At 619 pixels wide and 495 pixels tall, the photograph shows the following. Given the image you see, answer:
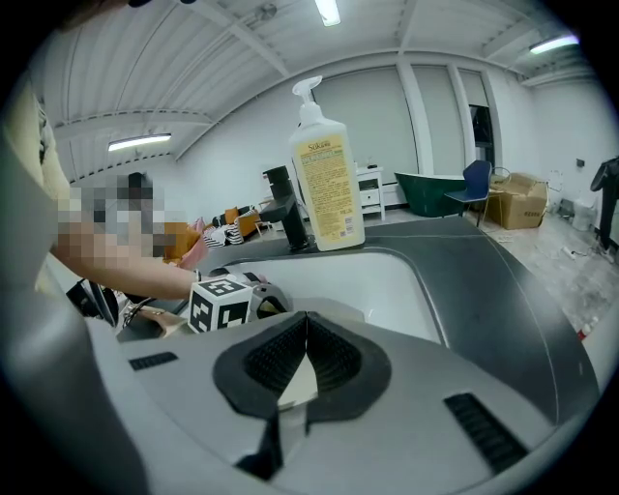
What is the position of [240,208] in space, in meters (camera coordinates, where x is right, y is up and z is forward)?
(-1.681, 0.838, 3.327)

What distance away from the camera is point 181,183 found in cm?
343.8

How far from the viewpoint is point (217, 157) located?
9.448ft

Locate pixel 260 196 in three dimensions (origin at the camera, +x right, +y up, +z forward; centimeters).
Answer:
(-107.5, 101.9, 307.0)

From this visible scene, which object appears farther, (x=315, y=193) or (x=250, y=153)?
(x=250, y=153)

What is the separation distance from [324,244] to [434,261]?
19.4 centimetres

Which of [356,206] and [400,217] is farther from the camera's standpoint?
[400,217]

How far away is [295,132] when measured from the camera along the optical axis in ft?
0.682

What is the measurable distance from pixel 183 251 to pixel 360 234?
6.165ft

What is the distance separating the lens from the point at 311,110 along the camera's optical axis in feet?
0.636

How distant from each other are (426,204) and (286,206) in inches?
99.36

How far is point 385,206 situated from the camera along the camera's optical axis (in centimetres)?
250.5

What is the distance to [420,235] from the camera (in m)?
0.253

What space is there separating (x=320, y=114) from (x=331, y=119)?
2.874 meters

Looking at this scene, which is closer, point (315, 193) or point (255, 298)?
point (255, 298)

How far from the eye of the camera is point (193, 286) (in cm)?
17.1

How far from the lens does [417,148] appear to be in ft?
6.653

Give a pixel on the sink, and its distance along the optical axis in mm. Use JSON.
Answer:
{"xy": [368, 280], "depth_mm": 253}
